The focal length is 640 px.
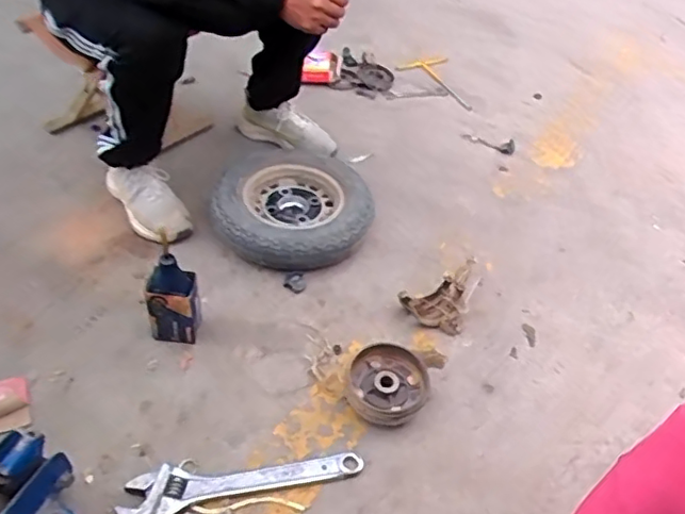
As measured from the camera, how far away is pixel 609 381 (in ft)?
3.73

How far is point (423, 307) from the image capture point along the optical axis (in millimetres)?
1205

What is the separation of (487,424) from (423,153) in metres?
0.75

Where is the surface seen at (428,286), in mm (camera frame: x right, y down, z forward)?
(169, 58, 1253)

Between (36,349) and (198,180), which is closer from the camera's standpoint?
(36,349)

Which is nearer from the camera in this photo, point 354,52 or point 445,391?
point 445,391

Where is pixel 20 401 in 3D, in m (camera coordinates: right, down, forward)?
(-0.519, 0.234, 1.055)

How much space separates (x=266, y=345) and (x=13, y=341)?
1.421ft

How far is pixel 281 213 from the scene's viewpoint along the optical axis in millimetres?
1338

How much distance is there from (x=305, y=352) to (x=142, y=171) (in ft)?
1.65

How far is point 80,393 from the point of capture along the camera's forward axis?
1.07m

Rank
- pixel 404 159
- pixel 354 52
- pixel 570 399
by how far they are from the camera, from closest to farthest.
pixel 570 399, pixel 404 159, pixel 354 52

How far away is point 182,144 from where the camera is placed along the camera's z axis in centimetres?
151.2

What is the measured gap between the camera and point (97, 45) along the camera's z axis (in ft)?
3.70

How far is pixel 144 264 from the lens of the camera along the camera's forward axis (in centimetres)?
125.4

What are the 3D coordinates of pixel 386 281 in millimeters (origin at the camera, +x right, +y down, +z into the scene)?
(87, 48, 1273)

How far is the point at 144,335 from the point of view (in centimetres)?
116.1

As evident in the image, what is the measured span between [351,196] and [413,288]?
25.1 centimetres

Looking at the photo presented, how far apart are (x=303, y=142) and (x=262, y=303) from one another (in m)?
0.45

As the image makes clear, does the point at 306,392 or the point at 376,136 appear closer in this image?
the point at 306,392

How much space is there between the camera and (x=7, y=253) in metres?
1.23

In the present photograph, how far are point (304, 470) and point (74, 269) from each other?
59.8cm

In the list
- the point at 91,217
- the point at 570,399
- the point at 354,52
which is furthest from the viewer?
the point at 354,52
